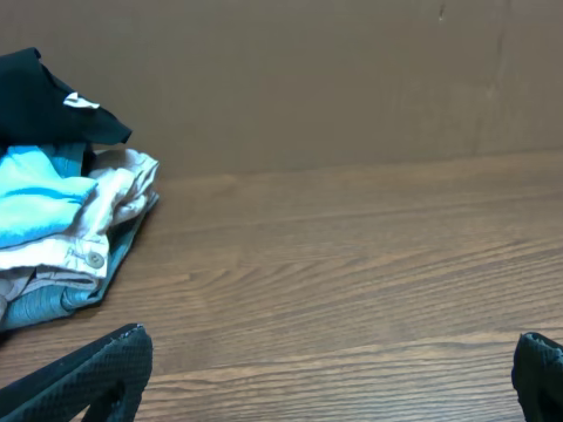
How far is the fabric at column 14, row 113 beyond where the jaws currently end, along the gripper axis?
Options: 10.0 inches | 5.6 inches | 17.6 inches
-> 10.0 inches
side-to-side offset of the fabric at column 14, row 113 from fingertips
Options: right 10.7 inches | left 10.7 inches
-> left 10.7 inches
